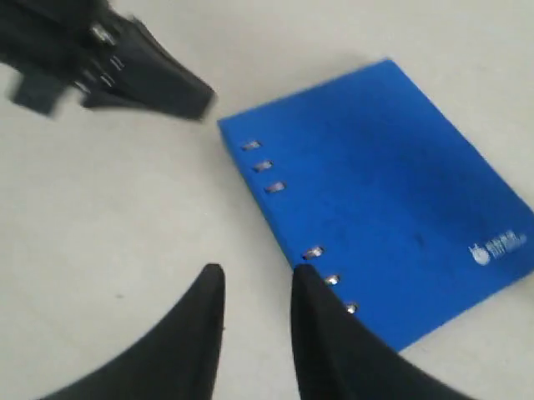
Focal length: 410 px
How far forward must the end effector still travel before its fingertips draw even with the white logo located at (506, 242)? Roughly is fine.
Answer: 0.11 m
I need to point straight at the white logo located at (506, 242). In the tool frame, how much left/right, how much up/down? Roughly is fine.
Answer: Right: 0.14 m and down: 0.04 m
